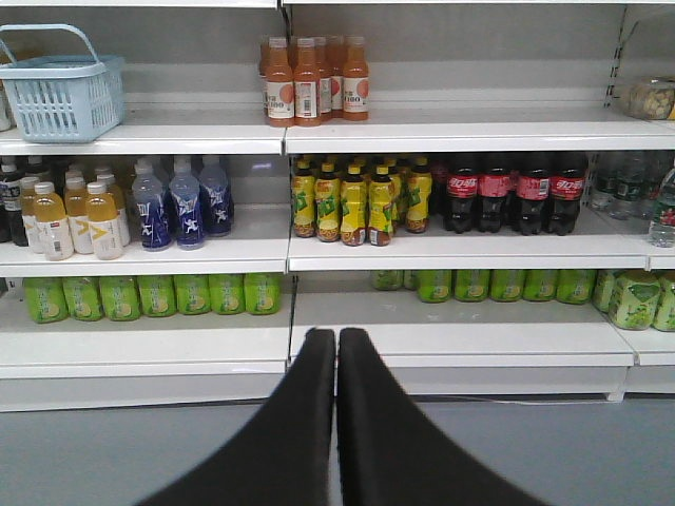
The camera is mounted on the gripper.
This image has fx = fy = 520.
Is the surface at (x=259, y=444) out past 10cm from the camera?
No.
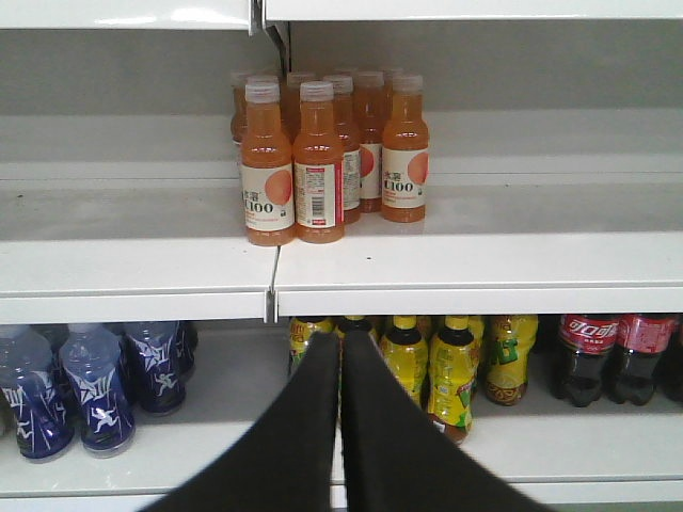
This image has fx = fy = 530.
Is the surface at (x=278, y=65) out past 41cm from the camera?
Yes.
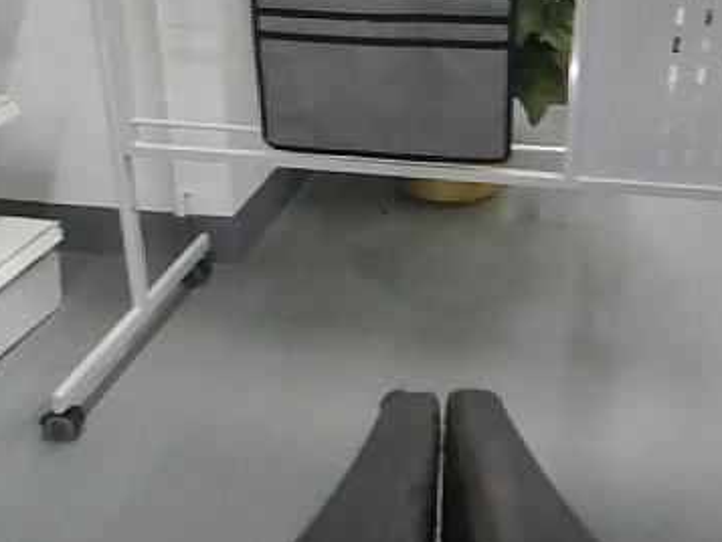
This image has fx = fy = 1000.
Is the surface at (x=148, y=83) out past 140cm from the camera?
Yes.
